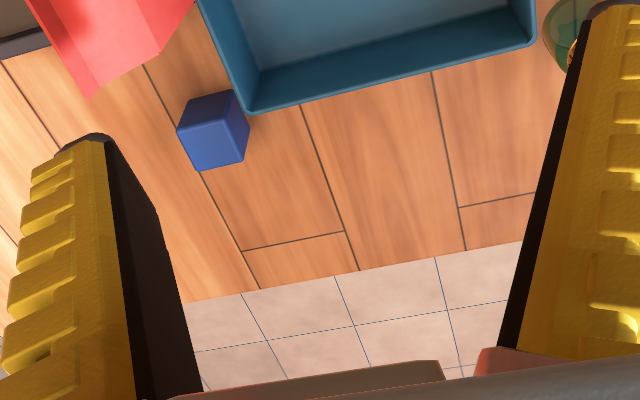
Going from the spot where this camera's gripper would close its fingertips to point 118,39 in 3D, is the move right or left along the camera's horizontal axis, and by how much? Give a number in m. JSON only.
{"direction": "left", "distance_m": 0.113}

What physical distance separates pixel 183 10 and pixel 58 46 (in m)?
0.100

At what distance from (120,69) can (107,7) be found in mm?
33

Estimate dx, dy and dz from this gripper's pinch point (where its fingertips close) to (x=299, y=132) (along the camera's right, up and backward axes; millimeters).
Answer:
(-26, 51, -455)

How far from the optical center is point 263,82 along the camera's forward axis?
1.725 feet

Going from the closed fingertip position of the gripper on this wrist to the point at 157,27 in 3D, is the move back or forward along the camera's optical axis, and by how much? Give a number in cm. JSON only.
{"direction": "forward", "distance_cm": 18.9}

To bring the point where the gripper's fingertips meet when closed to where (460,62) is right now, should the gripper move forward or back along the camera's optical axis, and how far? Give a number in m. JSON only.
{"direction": "forward", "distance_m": 0.316}

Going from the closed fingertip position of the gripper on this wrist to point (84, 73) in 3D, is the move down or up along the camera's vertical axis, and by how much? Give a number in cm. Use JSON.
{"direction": "up", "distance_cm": 4.8}

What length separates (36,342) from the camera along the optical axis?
8.6 centimetres

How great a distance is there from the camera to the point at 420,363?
59mm

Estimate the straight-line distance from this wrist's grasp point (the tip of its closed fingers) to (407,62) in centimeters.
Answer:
35.4

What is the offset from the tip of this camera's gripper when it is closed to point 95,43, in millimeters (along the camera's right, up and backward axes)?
(-123, 64, -166)

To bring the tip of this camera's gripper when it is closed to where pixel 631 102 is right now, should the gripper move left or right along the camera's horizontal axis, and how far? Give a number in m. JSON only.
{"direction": "right", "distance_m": 0.042}

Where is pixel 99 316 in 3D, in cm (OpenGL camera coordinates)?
(-3.3, -1.8, -8.8)

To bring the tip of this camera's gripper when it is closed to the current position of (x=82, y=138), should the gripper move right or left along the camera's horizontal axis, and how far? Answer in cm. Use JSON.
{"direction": "left", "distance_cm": 6.2}

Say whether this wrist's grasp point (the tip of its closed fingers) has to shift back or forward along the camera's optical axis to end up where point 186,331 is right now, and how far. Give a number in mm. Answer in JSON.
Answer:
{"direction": "back", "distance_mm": 23}

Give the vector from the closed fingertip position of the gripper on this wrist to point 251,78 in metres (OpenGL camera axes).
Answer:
(-0.066, 0.090, -0.379)

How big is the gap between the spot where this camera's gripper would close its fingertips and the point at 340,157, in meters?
0.473

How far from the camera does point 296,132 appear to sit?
1.948ft

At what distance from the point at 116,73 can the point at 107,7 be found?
3.4cm
